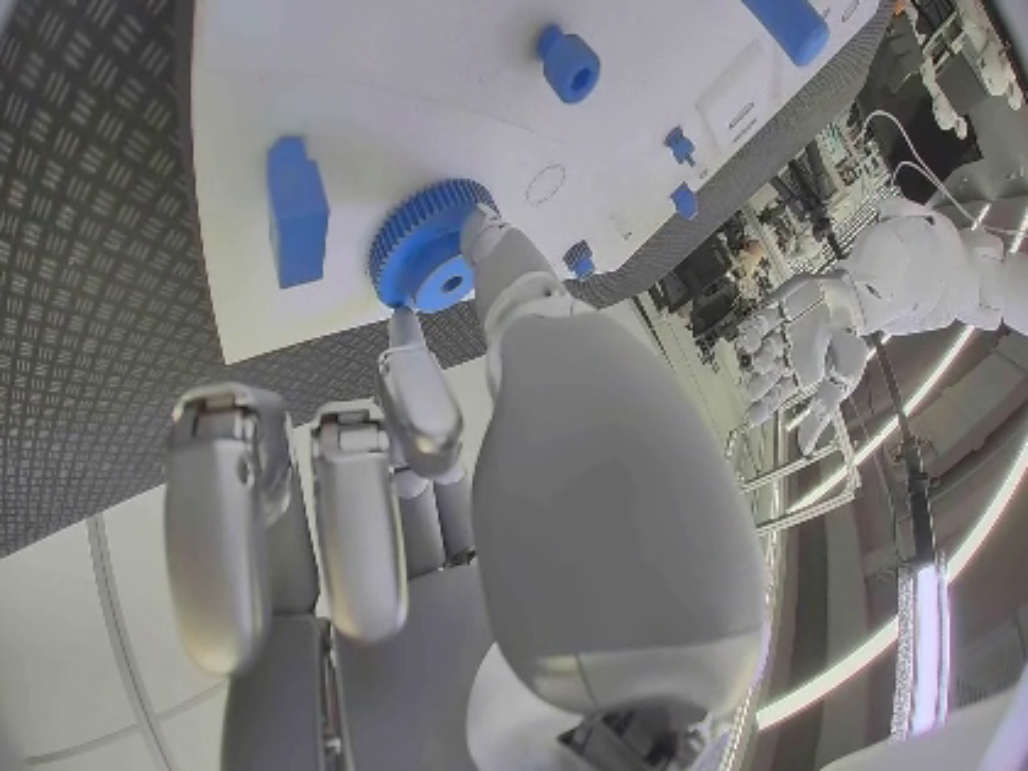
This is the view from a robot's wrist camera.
Prompt: How long is it, the blue block @ 297,209?
Response: Looks like 0.034 meters.

Prompt: quick check: the gear @ 429,248 or the peg @ 571,59 closer to cam?
Response: Pretty sure it's the peg.

